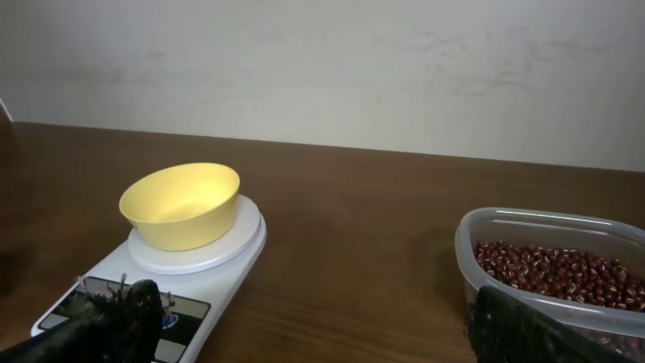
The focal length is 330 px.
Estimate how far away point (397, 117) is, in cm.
58.8
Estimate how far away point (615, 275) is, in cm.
27.2
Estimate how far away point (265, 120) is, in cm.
66.6
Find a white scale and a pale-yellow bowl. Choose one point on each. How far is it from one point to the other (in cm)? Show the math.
White scale: at (200, 272), depth ≈ 31.9 cm
Pale-yellow bowl: at (177, 205), depth ≈ 38.8 cm
Offset across the image ≈ 8.0 cm
Depth offset = 38.8 − 31.9 = 6.9 cm
Total distance = √(offset across the image² + depth offset²) = √(8.0² + 6.9²) = 10.6 cm
